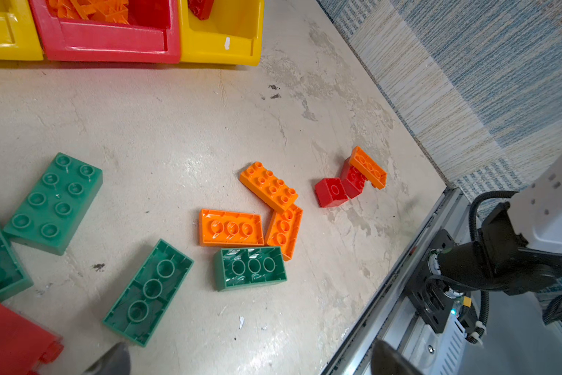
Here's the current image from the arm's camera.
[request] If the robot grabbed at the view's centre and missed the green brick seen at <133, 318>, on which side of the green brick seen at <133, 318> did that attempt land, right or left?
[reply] right
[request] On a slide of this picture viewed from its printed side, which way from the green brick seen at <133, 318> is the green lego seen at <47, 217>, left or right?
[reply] left
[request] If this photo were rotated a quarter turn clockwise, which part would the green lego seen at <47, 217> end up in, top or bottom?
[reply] top
